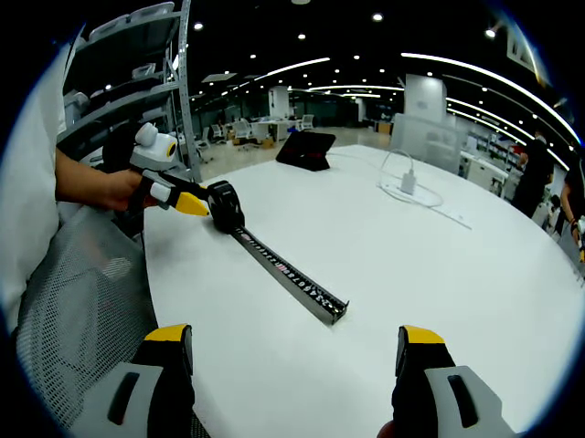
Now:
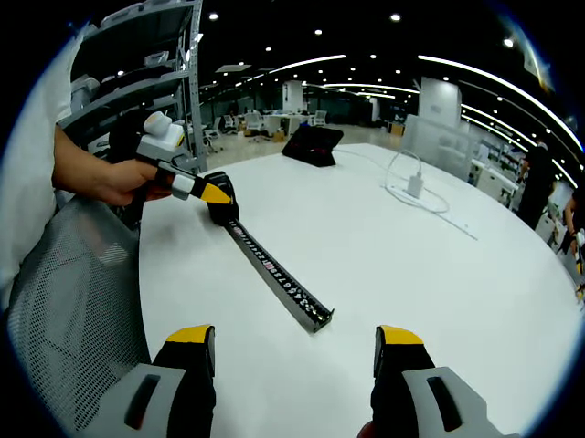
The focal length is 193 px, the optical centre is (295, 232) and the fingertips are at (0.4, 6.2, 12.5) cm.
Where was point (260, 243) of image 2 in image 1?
[269, 247]
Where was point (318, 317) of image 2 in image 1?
[334, 309]
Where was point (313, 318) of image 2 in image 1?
[331, 311]
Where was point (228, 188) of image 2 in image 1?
[233, 196]
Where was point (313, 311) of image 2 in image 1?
[329, 305]
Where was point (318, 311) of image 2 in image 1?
[334, 304]
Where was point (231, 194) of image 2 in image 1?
[236, 203]
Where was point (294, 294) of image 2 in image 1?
[310, 291]
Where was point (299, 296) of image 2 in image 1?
[314, 292]
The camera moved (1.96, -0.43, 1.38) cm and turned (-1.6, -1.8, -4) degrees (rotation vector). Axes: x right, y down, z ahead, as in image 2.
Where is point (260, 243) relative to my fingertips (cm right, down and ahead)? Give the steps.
In image 1: (269, 247)
Lens distortion: too large to triangulate
Depth by eye ≈ 28.8 cm
Right of the camera ≈ -5.4 cm
Down from the camera ≈ 1.6 cm
Offset = (right, down, depth) - fingertips = (-5.4, 1.6, 28.8) - (0.4, 6.2, 12.5) = (-5.8, -4.6, 16.3) cm
Would the fingertips close on that exact spot? no
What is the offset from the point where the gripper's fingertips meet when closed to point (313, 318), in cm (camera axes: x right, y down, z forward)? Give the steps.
In image 1: (331, 311)
Lens distortion: small
Corrected for the turn = (331, 311) rotated by (1.6, 1.8, 4) degrees = (331, 308)
Disparity in x = 331 - 313 = 18 px
Pixels from centre = 331 - 295 = 36 px
Depth = (focal length · move right - pixels from centre · move ahead) / disparity = (193 · 1.96 - 36 · 1.38) / 18 = (378.28 - 49.68) / 18 = 328.6 / 18 = 18.3 cm
Right of the camera ≈ 1.9 cm
Down from the camera ≈ 8.8 cm
Offset = (right, down, depth) - fingertips = (1.9, 8.8, 18.3) - (0.4, 6.2, 12.5) = (1.5, 2.6, 5.8) cm
Would the fingertips close on that exact spot? no
